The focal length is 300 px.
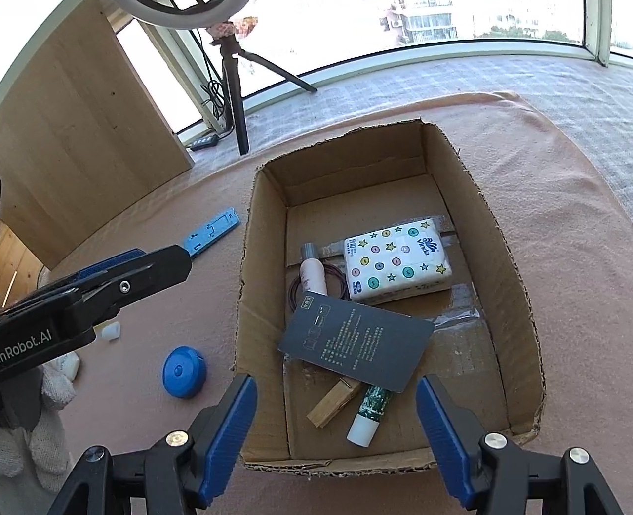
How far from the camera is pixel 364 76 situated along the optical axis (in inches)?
18.24

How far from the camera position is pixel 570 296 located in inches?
6.48

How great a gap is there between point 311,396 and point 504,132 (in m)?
0.33

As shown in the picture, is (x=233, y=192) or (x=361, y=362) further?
(x=233, y=192)

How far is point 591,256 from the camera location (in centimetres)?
17.2

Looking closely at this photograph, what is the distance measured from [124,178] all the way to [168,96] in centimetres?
17.5

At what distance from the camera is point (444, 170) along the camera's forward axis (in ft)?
0.73

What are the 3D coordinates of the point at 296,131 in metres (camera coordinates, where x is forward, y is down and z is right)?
(0.409, -0.181, -0.031)

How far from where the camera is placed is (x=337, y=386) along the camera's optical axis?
0.576 ft

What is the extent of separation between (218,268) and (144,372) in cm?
13.5

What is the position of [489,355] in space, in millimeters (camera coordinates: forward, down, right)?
(162, 59, 108)

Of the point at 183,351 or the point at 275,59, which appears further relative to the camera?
the point at 275,59

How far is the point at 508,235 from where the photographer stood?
0.21m

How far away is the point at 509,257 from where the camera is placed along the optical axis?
0.457ft

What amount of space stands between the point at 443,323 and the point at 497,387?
5.6 centimetres

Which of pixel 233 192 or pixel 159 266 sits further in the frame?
pixel 233 192

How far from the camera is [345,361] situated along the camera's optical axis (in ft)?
0.58
